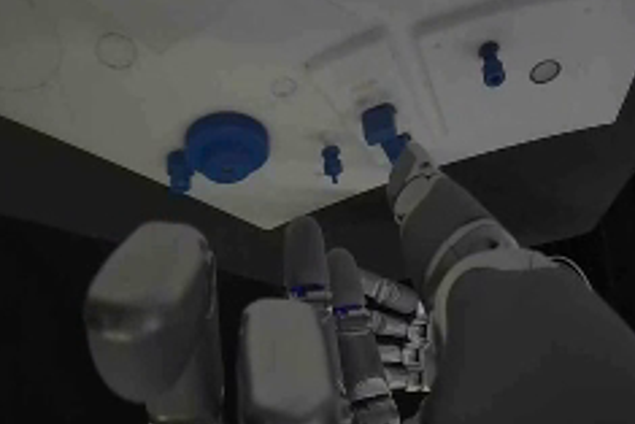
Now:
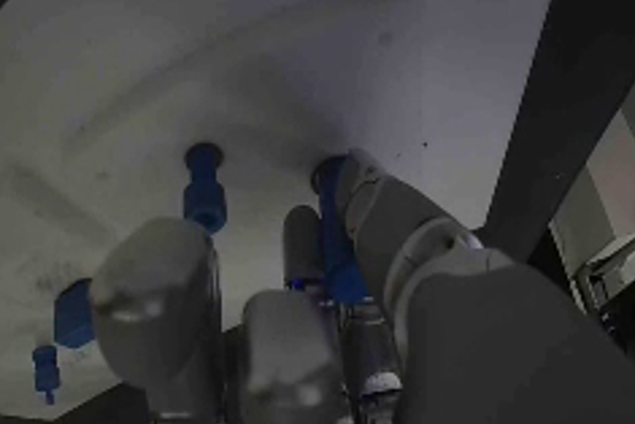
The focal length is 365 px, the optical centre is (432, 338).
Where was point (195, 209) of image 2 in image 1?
[490, 73]
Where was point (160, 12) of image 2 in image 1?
out of view
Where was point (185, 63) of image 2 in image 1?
[499, 3]
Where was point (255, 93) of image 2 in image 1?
[524, 23]
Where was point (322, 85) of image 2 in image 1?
[554, 25]
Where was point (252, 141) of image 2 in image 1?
[513, 45]
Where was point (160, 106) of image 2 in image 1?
[480, 19]
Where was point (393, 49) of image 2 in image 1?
[589, 14]
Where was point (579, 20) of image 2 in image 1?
out of view
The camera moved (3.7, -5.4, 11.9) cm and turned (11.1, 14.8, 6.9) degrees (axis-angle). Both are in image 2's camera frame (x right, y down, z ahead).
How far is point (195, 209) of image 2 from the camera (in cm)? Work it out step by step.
Same point in image 1: (490, 73)
Lens distortion: too large to triangulate
Depth ≈ 8.8 cm
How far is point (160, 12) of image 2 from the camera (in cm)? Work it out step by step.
Same point in image 1: out of view, so can't triangulate
Depth ≈ 5.7 cm
